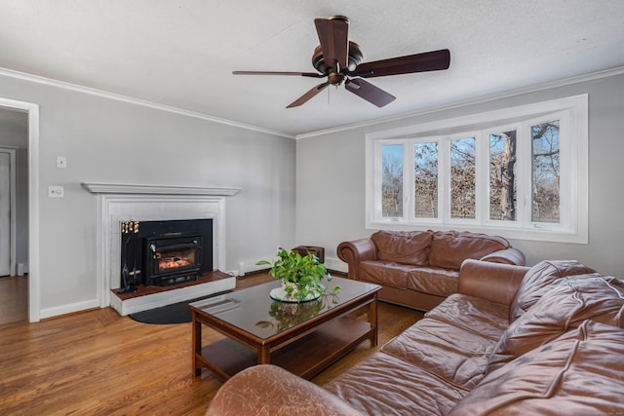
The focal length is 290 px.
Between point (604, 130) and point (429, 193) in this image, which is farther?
point (429, 193)

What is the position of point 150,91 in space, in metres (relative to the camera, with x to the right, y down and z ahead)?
(-1.80, -1.31, 3.27)

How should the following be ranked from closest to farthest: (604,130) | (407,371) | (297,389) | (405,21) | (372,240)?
(297,389), (407,371), (405,21), (604,130), (372,240)

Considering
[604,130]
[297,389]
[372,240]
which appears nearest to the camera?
[297,389]

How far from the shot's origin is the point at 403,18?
199 cm

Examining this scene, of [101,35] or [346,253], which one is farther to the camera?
[346,253]

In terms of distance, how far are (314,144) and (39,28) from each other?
12.2 ft

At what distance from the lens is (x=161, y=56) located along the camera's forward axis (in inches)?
98.7

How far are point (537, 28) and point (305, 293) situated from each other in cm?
252

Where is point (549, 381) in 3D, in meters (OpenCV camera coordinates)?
(0.51, 0.37, 0.62)

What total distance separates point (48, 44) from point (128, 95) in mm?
1122

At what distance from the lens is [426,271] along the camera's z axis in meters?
3.08

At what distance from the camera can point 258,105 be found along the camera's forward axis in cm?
377

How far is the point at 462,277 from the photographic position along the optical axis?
2369 millimetres

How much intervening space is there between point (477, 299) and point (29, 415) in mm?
2900

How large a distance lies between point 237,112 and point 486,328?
3725 millimetres

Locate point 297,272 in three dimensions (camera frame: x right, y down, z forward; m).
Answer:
(-0.10, 0.47, 2.14)

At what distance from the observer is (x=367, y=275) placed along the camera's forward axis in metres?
3.46

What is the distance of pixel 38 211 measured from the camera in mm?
2928

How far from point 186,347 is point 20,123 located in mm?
4059

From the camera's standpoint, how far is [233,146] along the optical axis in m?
4.55

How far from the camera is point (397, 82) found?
9.96 feet

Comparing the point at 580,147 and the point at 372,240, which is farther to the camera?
the point at 372,240
